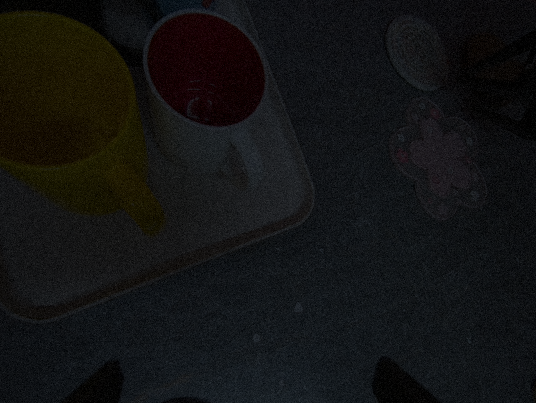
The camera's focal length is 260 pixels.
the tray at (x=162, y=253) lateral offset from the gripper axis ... left: 7.1 cm
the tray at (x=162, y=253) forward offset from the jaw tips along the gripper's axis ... 12.6 cm
